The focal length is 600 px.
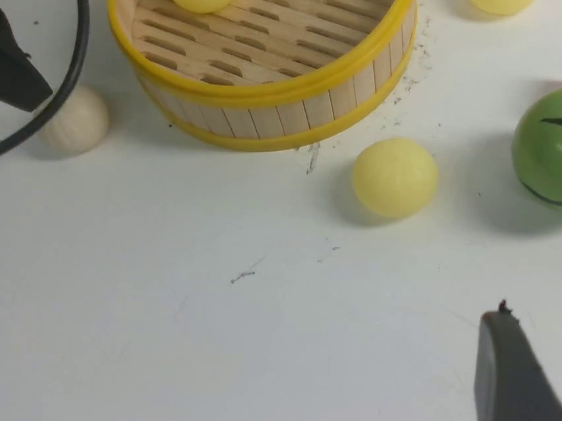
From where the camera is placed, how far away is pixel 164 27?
45.9 cm

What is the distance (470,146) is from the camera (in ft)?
1.318

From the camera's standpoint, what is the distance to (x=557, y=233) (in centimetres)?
36.1

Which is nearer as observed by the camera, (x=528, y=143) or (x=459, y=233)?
(x=528, y=143)

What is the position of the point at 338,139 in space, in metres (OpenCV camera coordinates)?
(0.041, -0.051, 0.424)

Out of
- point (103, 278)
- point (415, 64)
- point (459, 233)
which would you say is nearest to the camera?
point (459, 233)

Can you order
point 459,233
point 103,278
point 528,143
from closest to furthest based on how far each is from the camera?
point 528,143
point 459,233
point 103,278

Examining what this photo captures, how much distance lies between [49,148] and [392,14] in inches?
10.69

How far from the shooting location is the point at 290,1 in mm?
455

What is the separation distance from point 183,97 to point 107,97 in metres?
0.112

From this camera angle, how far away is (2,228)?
1.458 ft

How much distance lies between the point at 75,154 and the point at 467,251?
292 mm

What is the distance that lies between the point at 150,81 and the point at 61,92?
67mm

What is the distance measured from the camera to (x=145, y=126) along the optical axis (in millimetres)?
461

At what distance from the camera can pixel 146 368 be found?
375mm

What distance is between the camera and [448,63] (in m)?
0.437

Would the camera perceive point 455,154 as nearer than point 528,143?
No

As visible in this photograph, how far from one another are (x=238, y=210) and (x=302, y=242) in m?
0.052

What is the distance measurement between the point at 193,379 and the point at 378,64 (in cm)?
23.3

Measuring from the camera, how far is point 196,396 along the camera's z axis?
36.1 centimetres

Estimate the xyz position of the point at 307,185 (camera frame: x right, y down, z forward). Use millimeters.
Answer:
(18, -18, 412)

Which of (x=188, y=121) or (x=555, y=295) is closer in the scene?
(x=555, y=295)

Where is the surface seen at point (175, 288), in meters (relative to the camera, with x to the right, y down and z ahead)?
(-0.068, 0.050, 0.396)
